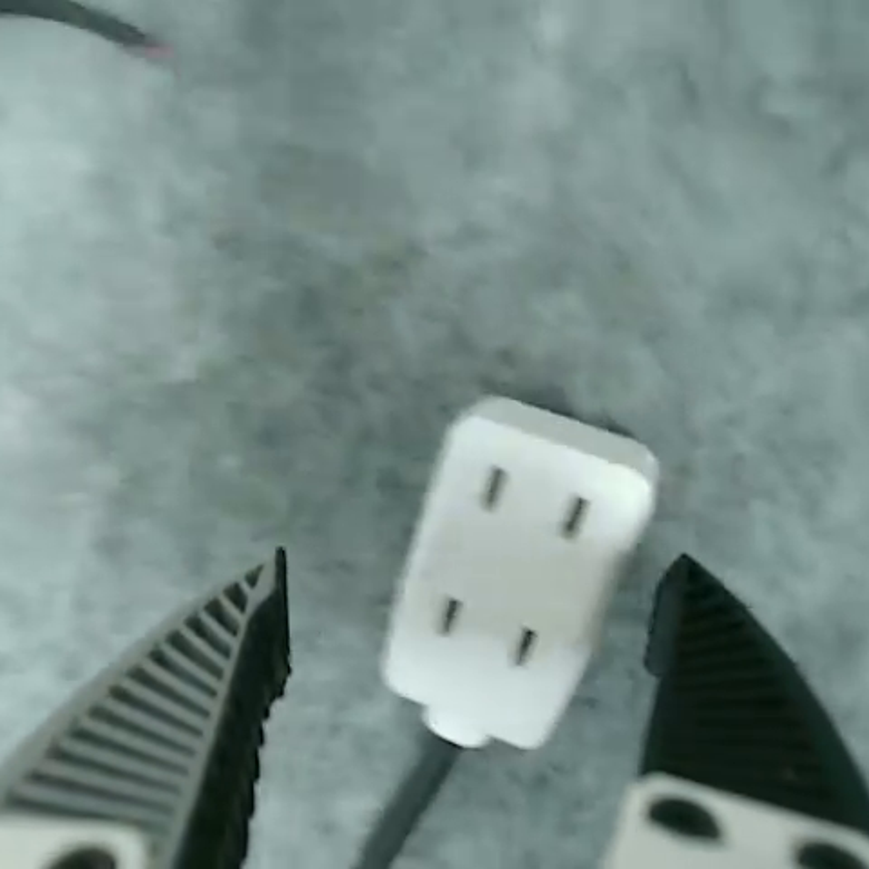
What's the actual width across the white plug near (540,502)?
Somewhere near 3.0 centimeters.
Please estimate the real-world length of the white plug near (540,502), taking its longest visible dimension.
Somewhere around 5.5 centimeters.
